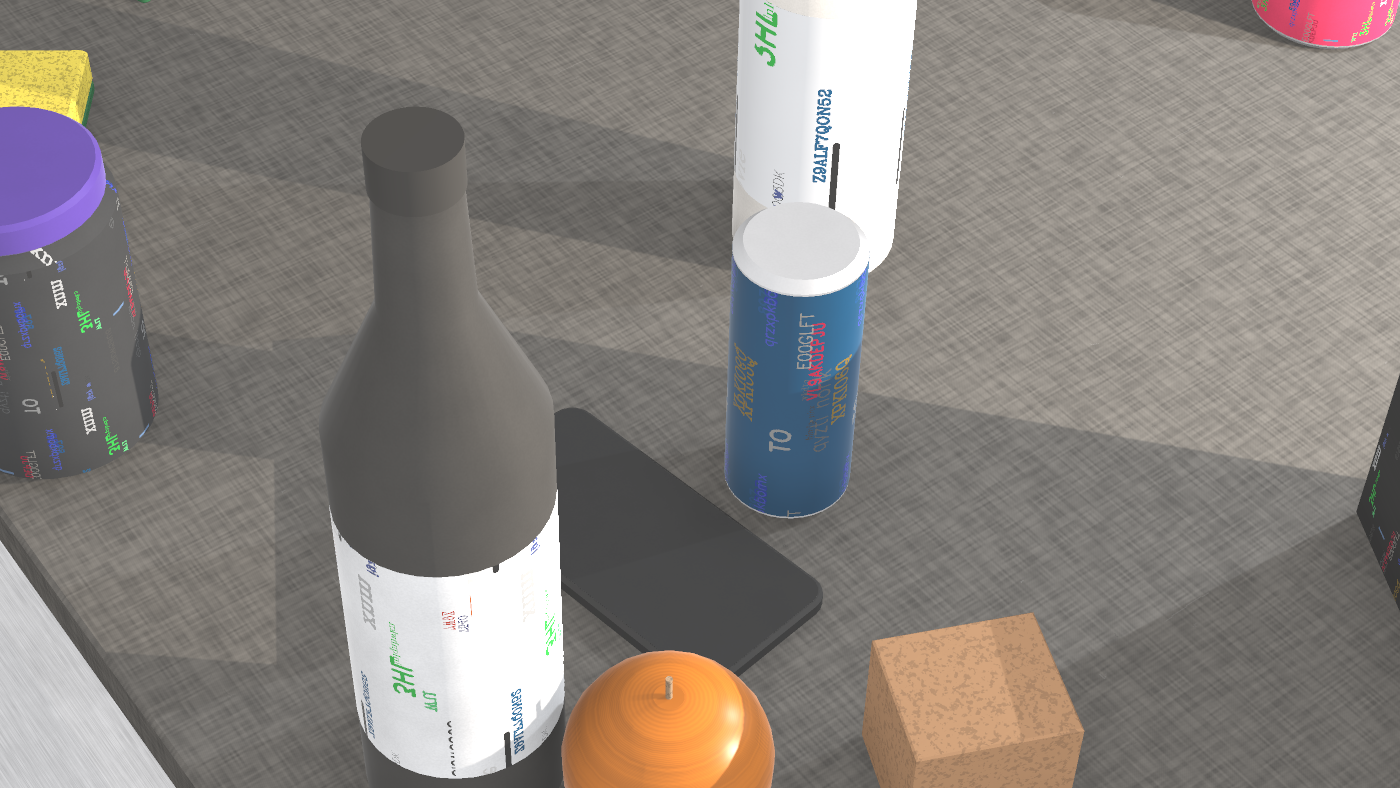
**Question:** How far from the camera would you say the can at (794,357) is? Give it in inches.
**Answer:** 36.4 in

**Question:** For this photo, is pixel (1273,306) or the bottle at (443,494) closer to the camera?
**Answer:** the bottle at (443,494)

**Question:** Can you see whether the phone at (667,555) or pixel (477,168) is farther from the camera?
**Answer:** pixel (477,168)

